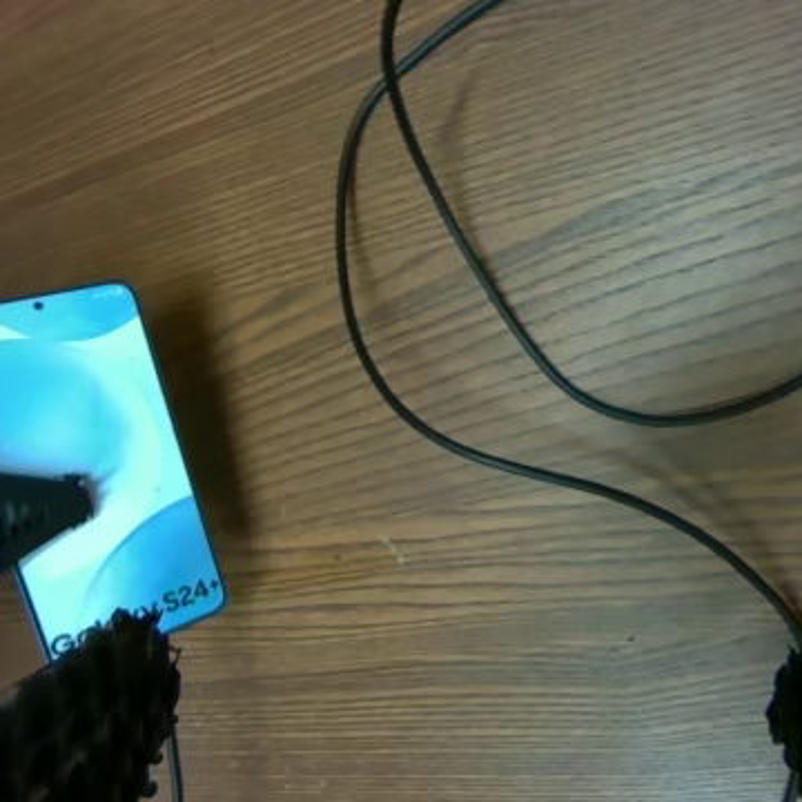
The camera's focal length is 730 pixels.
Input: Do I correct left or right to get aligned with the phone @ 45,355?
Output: Left.
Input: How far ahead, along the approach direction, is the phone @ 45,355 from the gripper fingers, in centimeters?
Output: 20.2 cm.
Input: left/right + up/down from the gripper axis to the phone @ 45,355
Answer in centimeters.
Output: 18.5 cm left, 3.5 cm down.
